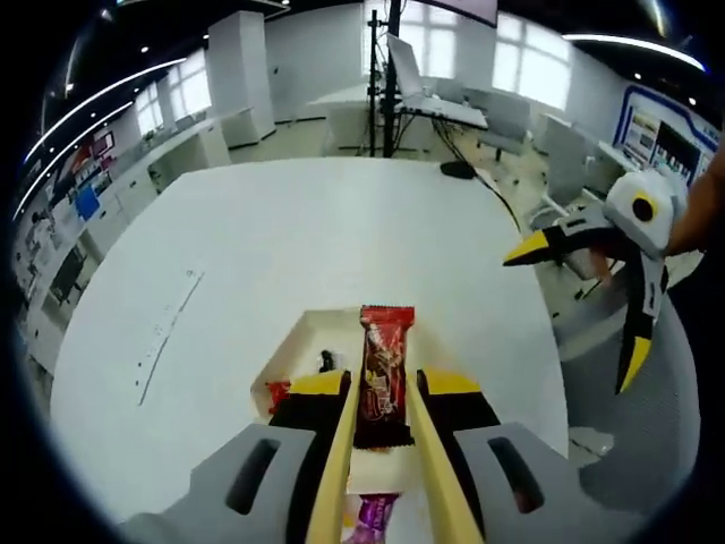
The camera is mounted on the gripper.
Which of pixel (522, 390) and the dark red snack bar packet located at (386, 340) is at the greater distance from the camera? pixel (522, 390)
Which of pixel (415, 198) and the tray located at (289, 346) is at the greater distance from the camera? pixel (415, 198)
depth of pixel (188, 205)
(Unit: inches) ~20.3 in
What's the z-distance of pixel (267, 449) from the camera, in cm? ~5.1 cm
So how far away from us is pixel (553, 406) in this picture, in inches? ~7.8 in
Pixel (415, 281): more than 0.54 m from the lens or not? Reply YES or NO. NO
